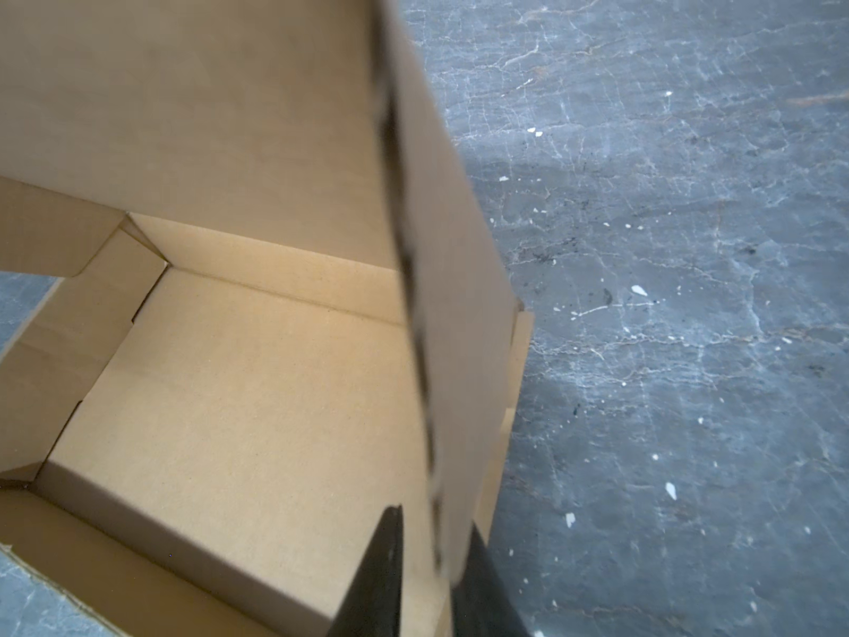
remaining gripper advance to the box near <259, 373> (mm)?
Still 124 mm.
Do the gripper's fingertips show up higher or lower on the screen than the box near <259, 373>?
The gripper's fingertips are lower in the photo.
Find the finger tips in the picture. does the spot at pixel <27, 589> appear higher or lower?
The spot at pixel <27, 589> is lower in the picture.
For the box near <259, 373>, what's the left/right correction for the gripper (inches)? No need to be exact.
Roughly 4 in left for the box near <259, 373>.
